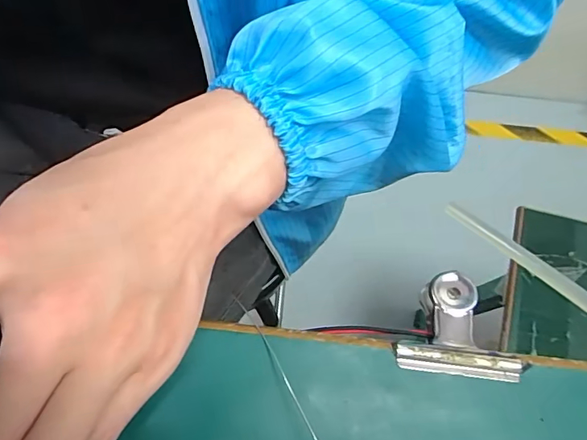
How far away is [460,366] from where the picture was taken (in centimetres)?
20.0

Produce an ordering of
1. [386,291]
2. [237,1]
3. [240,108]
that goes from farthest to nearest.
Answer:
[386,291] > [237,1] > [240,108]

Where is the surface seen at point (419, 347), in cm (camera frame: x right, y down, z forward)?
(5.1, 5.4, 20.1)

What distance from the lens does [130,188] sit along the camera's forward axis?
0.167 metres

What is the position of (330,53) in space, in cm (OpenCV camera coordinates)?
(1.3, -6.5, 19.9)

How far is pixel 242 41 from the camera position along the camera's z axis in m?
0.212

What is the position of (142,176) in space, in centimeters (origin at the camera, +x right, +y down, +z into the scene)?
(-5.6, -1.6, 17.2)

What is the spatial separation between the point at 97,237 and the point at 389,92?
133 mm

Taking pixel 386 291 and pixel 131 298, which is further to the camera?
pixel 386 291

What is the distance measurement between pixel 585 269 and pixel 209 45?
0.507 metres

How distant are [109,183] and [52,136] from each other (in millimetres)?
229

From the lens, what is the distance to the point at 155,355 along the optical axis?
163 millimetres

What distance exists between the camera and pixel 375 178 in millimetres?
291

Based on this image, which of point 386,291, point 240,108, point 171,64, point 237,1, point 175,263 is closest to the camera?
point 175,263

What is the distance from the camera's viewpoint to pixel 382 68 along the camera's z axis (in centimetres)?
20.6

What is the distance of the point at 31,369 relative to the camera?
0.450 ft

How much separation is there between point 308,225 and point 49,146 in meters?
0.222

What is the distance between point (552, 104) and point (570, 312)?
847 mm

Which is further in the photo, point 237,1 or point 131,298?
point 237,1

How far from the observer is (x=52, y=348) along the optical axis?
0.458 ft

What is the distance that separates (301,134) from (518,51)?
160 mm

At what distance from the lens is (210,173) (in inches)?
7.27

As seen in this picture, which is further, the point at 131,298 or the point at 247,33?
the point at 247,33
